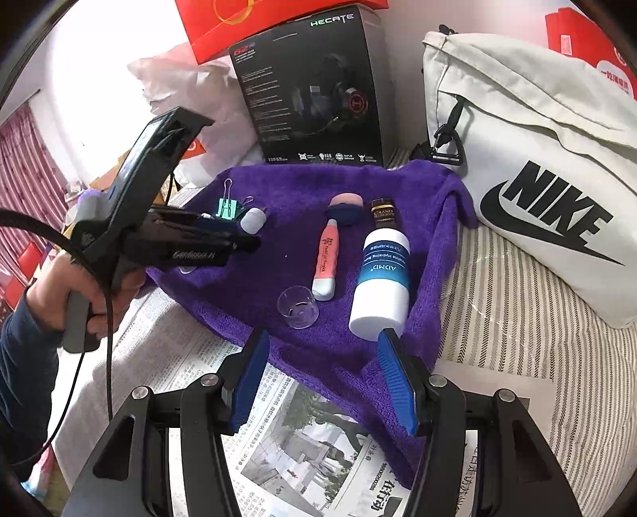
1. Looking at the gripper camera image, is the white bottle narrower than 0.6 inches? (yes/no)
no
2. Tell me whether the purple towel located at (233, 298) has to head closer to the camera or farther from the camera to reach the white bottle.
closer
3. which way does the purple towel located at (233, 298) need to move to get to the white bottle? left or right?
right
